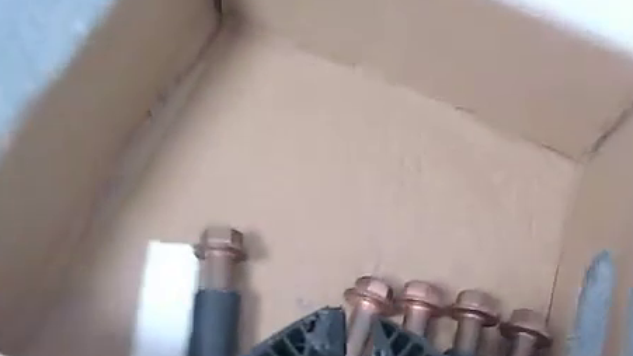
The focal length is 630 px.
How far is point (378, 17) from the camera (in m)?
0.277
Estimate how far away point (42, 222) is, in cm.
20.8
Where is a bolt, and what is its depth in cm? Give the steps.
Position in the image: (221, 247)
Edges: (220, 226), (220, 289)
Span in the image = 289 - 226 = 63 px
Actual span ≈ 2.5 cm
Distance = focal length · actual span / span in the image = 630 · 2.5 / 63 = 25.0 cm
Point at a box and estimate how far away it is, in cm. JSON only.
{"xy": [289, 83], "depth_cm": 29.1}
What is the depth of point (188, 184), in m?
0.261
